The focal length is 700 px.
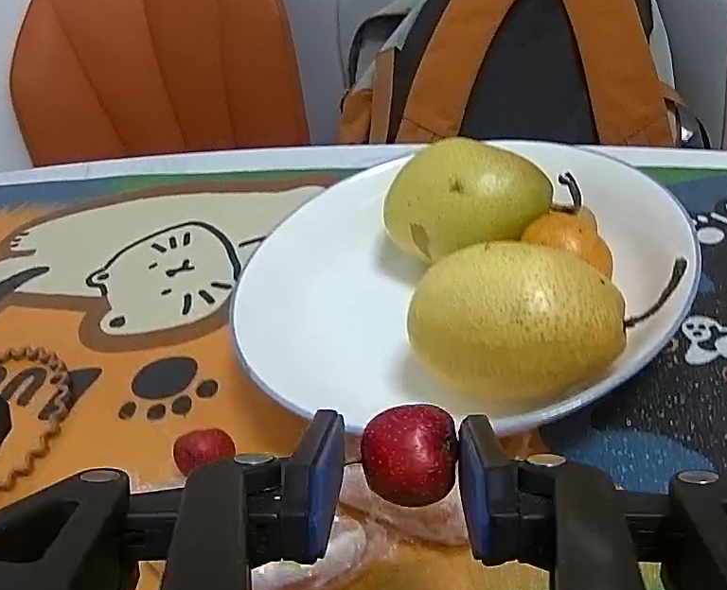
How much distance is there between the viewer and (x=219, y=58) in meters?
1.05

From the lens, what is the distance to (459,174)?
315 millimetres

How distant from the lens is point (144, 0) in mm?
1046

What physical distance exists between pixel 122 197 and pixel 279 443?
12.82 inches

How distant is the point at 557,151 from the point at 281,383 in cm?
19.3

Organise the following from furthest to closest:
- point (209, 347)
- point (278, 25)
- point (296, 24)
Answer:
point (296, 24), point (278, 25), point (209, 347)

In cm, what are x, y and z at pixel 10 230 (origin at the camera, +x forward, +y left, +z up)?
(55.9, 30.8, 5.3)

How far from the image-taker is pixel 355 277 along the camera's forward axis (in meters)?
0.36

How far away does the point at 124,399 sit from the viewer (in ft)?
1.14

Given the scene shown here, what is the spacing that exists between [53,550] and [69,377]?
32.5 cm

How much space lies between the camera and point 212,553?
0.243ft

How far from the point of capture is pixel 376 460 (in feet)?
0.42

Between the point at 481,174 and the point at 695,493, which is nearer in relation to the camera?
the point at 695,493

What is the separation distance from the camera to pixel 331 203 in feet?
1.23

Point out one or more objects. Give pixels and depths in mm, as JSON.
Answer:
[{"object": "plate", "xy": [292, 241], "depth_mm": 359}, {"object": "small red fruit", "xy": [410, 454], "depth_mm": 126}]

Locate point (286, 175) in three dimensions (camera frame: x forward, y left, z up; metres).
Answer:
(0.503, 0.056, 0.086)

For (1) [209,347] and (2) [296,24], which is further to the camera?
(2) [296,24]

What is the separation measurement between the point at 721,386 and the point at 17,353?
1.262 feet
